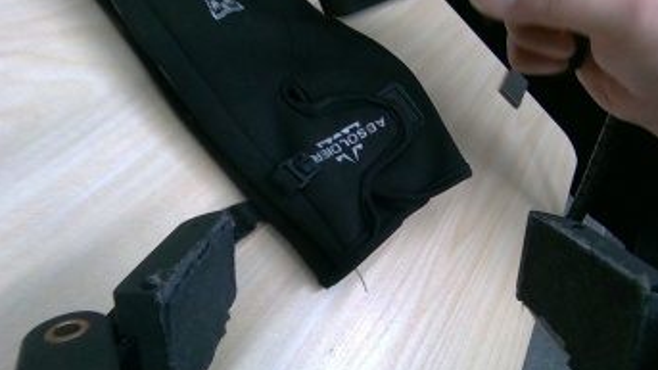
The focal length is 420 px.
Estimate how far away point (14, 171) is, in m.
0.134
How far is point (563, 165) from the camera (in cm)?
32.7
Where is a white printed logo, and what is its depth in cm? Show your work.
Position in the image: (342, 146)
Opposite edges: (342, 128), (359, 159)
Span in the image = sqrt((359 - 342)^2 + (159 - 128)^2) = 35 px
Physical span ≈ 1.7 cm
Depth = focal length * physical span / span in the image = 420 * 1.7 / 35 = 20.4 cm
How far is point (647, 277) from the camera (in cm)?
6.9
